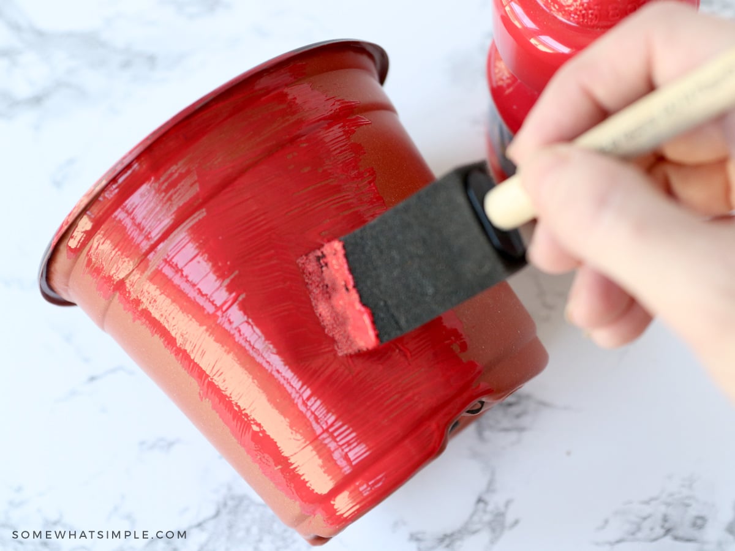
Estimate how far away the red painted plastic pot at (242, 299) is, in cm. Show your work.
Opposite edges: (168, 120), (439, 455)
Actual size ≈ 9.8 cm
Apparent size = √((439 − 168)² + (455 − 120)²) = 431 px
Focal length ≈ 1190 px
Depth = focal length × actual size ÷ apparent size = 1190 × 9.8 ÷ 431 = 27.1 cm
